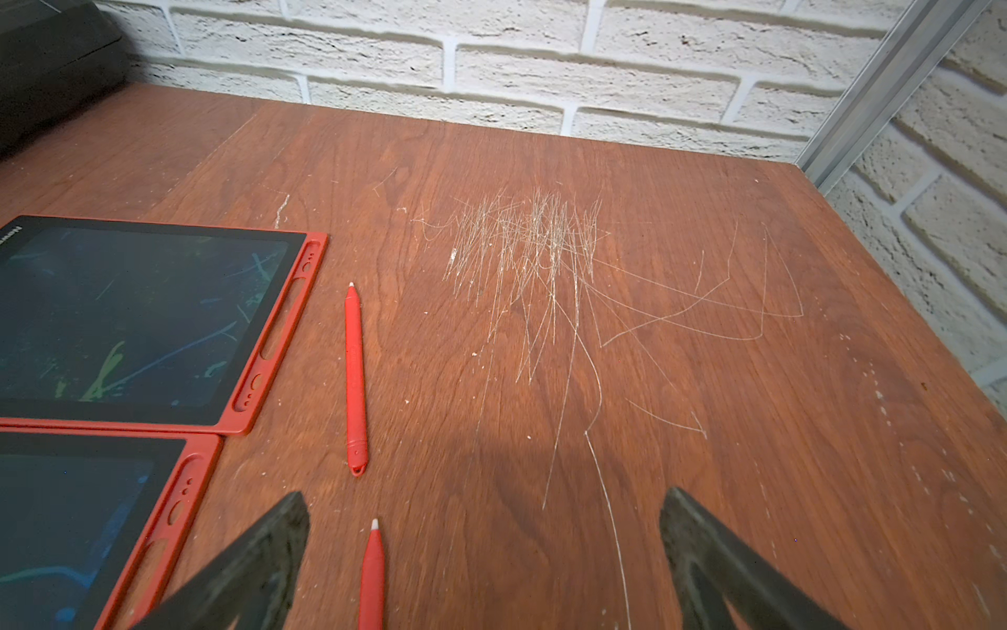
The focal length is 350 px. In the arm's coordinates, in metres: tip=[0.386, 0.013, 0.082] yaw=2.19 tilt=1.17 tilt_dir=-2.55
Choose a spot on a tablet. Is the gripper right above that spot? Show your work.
Tablet: at (145, 331)
Where the gripper would land: (478, 555)
Gap right in the picture ≈ -0.193 m
Gap up in the picture ≈ 0.096 m
Picture right, in the arm's axes = (cos(yaw), sin(yaw)) = (cos(2.19), sin(2.19)) = (-0.580, 0.814)
Picture up, in the arm's axes = (-sin(yaw), cos(yaw)) = (-0.814, -0.580)
Move = gap right * picture right + gap up * picture up = -0.193 * (-0.580, 0.814) + 0.096 * (-0.814, -0.580) = (0.034, -0.213) m
Goal = tip + move = (0.386, 0.013) + (0.034, -0.213) = (0.420, -0.200) m
Length of the move = sqrt(0.034^2 + (-0.213)^2) = 0.216 m
Lined up (within 0.02 m)? 0.216 >= 0.02, so no
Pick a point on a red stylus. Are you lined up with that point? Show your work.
Red stylus: at (354, 333)
Where the gripper would land: (478, 555)
Gap right in the picture ≈ -0.076 m
Gap up in the picture ≈ 0.101 m
Picture right, in the arm's axes = (cos(yaw), sin(yaw)) = (cos(2.19), sin(2.19)) = (-0.580, 0.814)
Picture up, in the arm's axes = (-sin(yaw), cos(yaw)) = (-0.814, -0.580)
Move = gap right * picture right + gap up * picture up = -0.076 * (-0.580, 0.814) + 0.101 * (-0.814, -0.580) = (-0.038, -0.120) m
Goal = tip + move = (0.386, 0.013) + (-0.038, -0.120) = (0.348, -0.107) m
Length of the move = sqrt((-0.038)^2 + (-0.120)^2) = 0.126 m
Lined up (within 0.02 m)? 0.126 >= 0.02, so no
